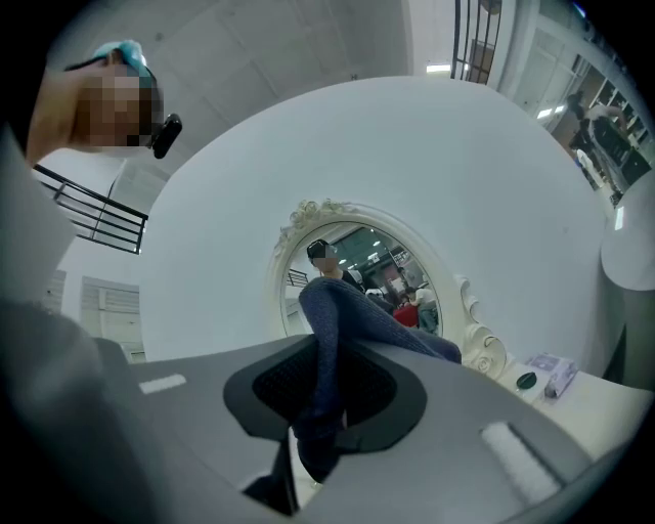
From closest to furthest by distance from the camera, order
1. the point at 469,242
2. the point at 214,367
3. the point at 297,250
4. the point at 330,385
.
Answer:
the point at 214,367 → the point at 330,385 → the point at 469,242 → the point at 297,250

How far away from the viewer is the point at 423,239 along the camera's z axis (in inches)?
14.62

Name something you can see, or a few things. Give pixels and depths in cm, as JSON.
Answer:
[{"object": "cloth", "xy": [333, 338], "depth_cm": 9.8}]

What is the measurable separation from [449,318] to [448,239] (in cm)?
21.4

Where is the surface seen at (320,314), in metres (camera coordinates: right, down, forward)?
(-0.006, 0.038, 0.101)

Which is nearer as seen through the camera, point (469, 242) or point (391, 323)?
point (391, 323)

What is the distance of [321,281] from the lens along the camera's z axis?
0.109 meters

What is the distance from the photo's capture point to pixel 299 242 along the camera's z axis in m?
0.520

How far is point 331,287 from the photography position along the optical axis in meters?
0.106

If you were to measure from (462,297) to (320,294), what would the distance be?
0.403m

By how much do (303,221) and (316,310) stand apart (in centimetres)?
41.9

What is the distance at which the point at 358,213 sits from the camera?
44.4 cm

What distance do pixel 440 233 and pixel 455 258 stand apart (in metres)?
0.081

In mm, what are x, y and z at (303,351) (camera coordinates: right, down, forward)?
(-15, 55, 84)

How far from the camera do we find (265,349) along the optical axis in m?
0.074

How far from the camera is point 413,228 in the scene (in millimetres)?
406

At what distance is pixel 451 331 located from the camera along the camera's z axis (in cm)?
31.3

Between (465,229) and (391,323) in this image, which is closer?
(391,323)
